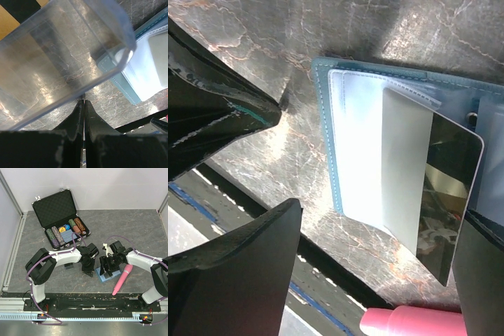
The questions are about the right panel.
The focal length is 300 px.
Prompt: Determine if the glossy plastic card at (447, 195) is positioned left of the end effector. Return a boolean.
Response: false

